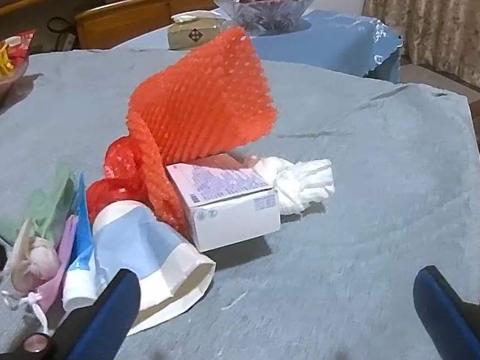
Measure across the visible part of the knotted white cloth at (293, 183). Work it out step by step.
Physical span: about 3.9 cm
Edge pixels: (291, 163), (296, 214)
Span in pixels = sqrt((296 - 291)^2 + (214 - 163)^2) = 51 px
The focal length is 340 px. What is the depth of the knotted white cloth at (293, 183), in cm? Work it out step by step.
Distance from the camera = focal length * physical span / span in pixels = 340 * 3.9 / 51 = 26.0 cm
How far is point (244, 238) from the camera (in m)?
0.21
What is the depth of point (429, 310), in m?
0.09
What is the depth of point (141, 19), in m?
1.24
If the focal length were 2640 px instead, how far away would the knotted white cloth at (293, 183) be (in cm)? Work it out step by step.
Distance from the camera = focal length * physical span / span in pixels = 2640 * 3.9 / 51 = 201.9 cm
